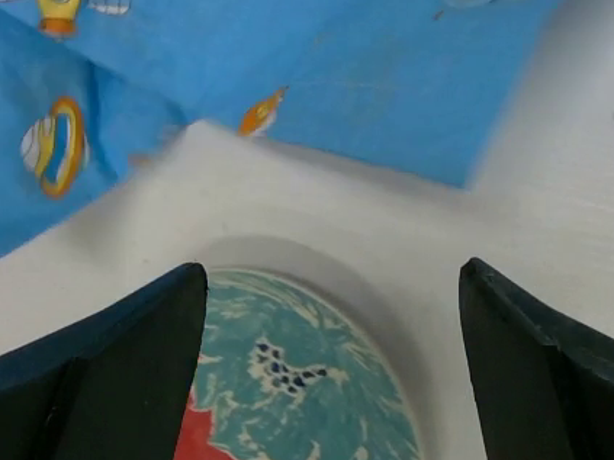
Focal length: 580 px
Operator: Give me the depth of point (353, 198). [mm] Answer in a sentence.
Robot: Judging by eye, point (353, 198) is 307 mm from the camera.
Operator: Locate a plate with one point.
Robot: (298, 427)
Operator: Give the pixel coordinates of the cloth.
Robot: (320, 21)
